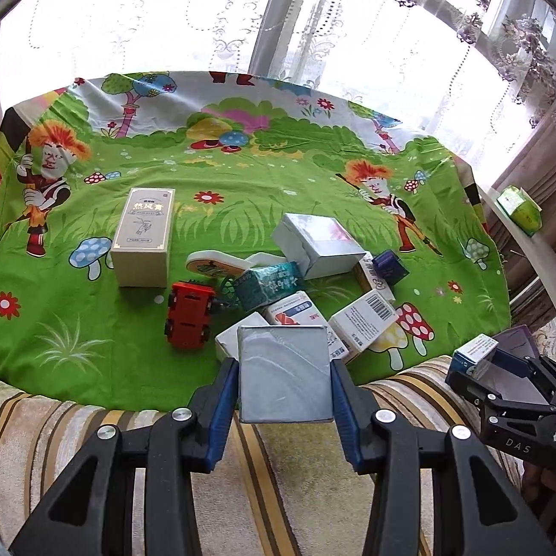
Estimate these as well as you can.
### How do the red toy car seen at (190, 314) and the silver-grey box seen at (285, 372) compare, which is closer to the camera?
the silver-grey box

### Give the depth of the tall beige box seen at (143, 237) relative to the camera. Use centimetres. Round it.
approx. 20 cm

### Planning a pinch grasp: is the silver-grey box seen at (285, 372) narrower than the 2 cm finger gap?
nope

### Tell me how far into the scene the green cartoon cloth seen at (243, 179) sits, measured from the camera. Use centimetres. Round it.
approx. 38 cm

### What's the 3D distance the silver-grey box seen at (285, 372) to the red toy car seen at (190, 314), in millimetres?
approx. 113 mm

